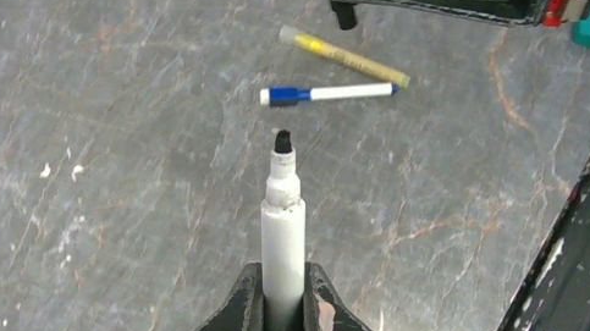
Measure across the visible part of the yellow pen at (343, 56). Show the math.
Physical span ≈ 12.0 cm
Endpoints: (280, 31), (407, 83)
Span in the image = sqrt((407 - 280)^2 + (83 - 31)^2) = 137 px
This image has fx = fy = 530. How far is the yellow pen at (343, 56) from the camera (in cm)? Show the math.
Distance = focal length * physical span / span in the image = 530 * 12.0 / 137 = 46.4 cm
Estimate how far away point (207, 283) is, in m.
0.384
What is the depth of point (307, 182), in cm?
41.6
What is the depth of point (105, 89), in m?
0.440
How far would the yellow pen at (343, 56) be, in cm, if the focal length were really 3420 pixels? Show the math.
Distance = focal length * physical span / span in the image = 3420 * 12.0 / 137 = 299.6 cm
